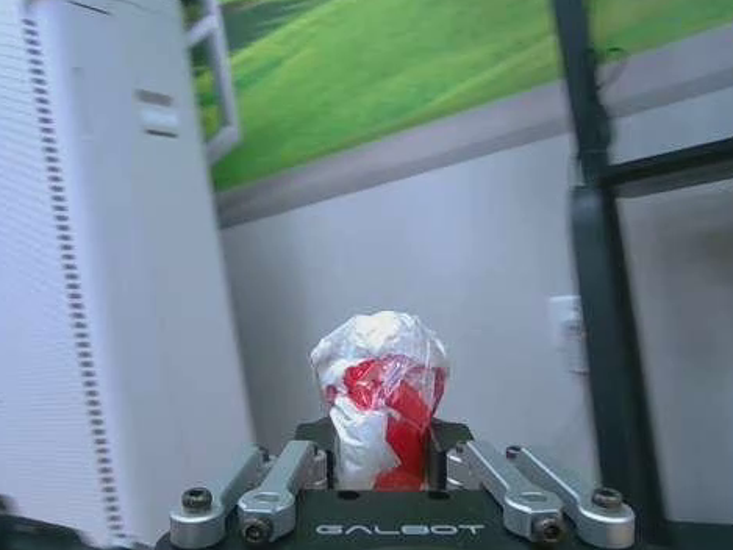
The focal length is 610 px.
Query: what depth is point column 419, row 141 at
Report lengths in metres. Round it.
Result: 1.11m
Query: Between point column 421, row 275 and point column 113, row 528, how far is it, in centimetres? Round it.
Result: 65cm
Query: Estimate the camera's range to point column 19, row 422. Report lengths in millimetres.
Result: 945mm
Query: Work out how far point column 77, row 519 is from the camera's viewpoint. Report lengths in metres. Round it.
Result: 0.87m
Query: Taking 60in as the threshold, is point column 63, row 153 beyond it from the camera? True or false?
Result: false
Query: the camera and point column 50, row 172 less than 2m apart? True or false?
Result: true
